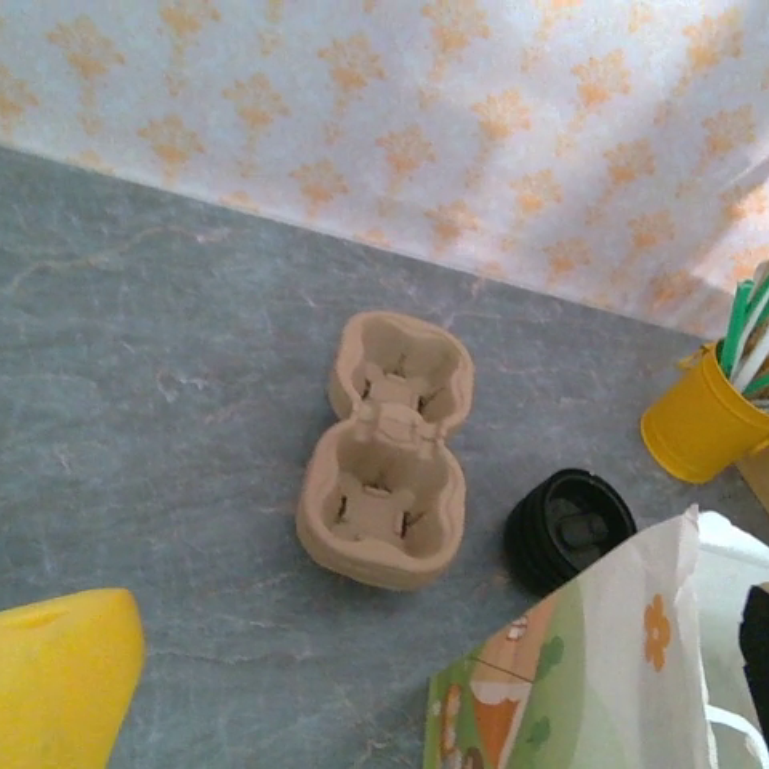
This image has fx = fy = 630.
The brown moulded-pulp two-cup carrier at <380, 513> lies to the gripper's left.
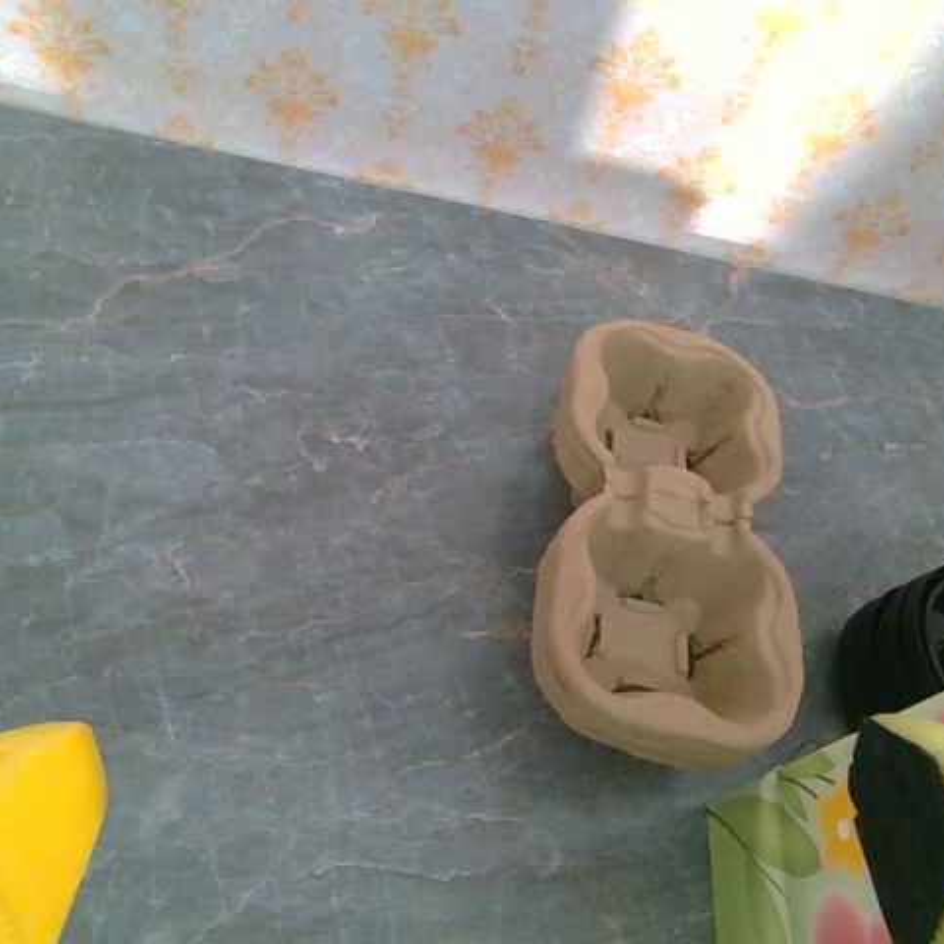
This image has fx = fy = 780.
The brown pulp cup carrier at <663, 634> lies to the gripper's right.
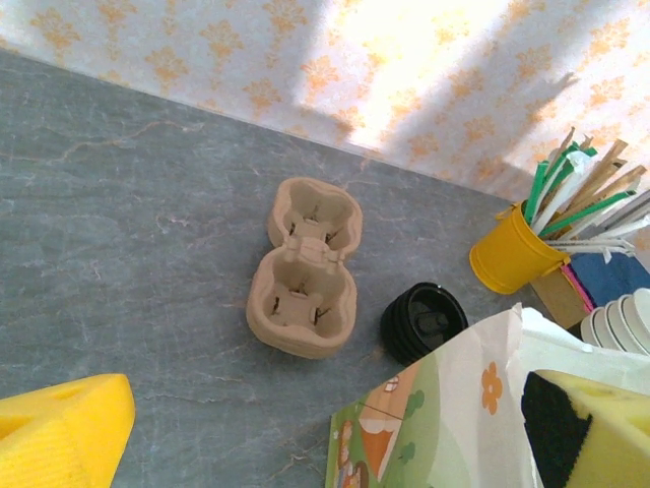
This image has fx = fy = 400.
The brown moulded-pulp two-cup carrier at <301, 307> lies to the gripper's left.
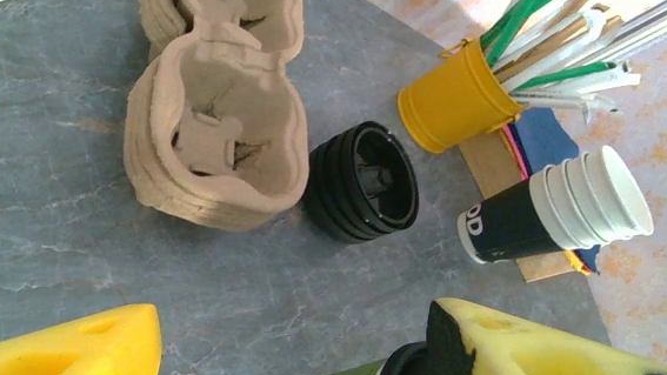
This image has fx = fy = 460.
The brown pulp cup carrier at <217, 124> lies to the gripper's left.
